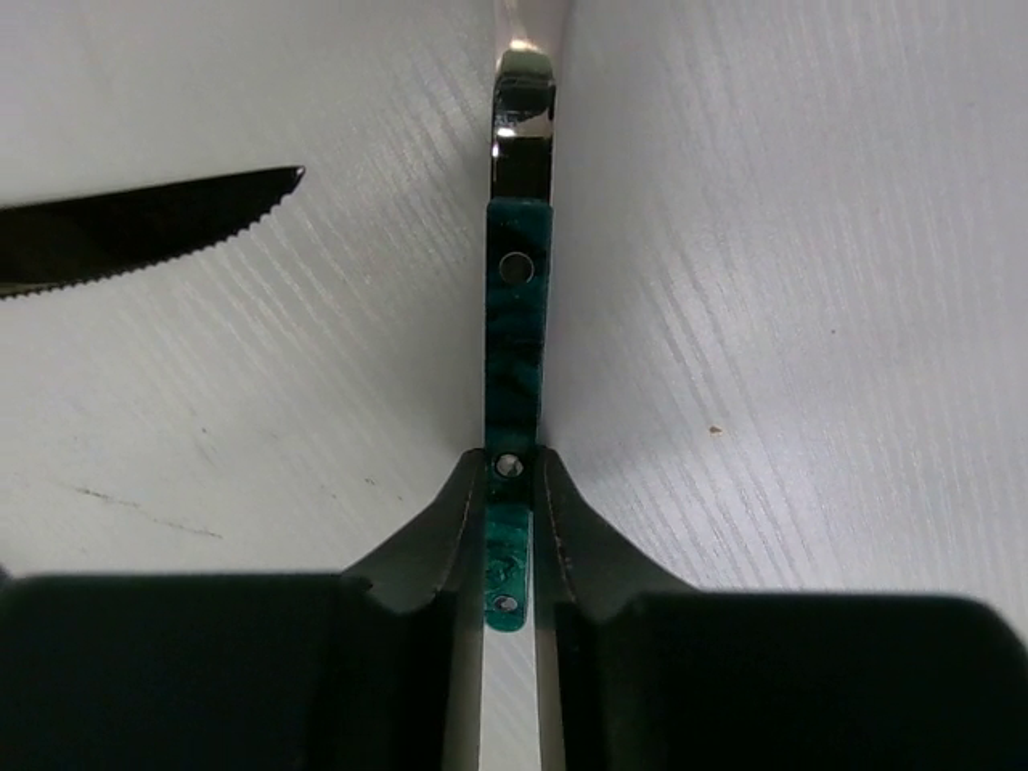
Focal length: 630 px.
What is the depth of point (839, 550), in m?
0.157
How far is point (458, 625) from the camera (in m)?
0.072
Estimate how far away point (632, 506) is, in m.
0.155
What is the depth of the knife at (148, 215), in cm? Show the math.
Physical span ≈ 1.5 cm
Endpoints: (144, 188), (156, 263)
Span in pixels = √((156 − 144)² + (263 − 188)²) = 76 px
Depth = focal length × physical span ÷ span in pixels = 630 × 1.5 ÷ 76 = 12.4 cm
